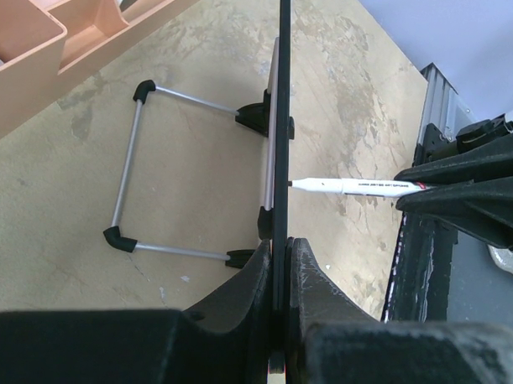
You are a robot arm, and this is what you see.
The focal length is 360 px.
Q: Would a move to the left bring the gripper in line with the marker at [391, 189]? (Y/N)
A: N
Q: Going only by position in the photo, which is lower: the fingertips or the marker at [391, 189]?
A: the fingertips
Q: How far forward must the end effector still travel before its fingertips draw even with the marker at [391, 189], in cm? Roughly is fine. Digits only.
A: 6
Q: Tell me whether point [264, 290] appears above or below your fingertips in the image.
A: below
